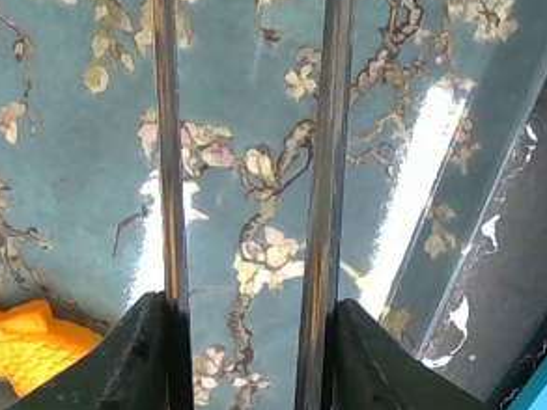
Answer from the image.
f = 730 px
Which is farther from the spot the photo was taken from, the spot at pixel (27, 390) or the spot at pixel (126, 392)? spot at pixel (27, 390)
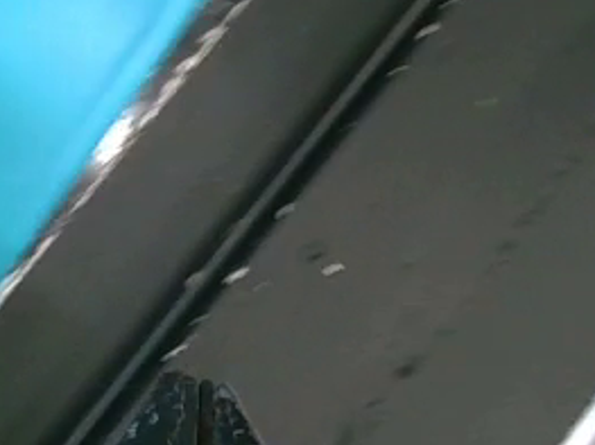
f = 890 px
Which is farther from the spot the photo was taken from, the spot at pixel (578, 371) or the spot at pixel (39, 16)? spot at pixel (578, 371)
